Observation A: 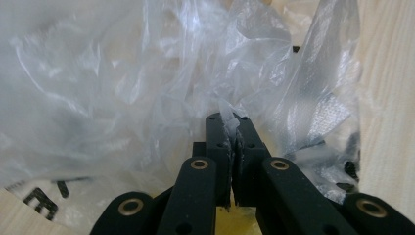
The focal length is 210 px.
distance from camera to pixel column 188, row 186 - 6.2 centimetres
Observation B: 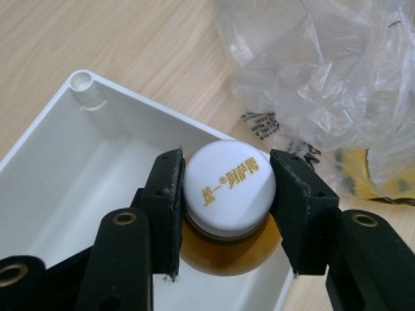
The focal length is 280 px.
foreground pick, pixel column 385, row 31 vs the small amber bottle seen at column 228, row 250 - the small amber bottle seen at column 228, row 250
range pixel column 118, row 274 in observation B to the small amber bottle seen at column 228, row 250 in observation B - 5.4 centimetres
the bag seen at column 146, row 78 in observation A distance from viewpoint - 13.6 centimetres
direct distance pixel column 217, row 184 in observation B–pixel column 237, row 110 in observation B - 20.3 centimetres
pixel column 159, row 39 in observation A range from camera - 14.4 centimetres
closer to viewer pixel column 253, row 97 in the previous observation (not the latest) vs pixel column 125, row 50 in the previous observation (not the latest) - pixel column 253, row 97 in the previous observation (not the latest)
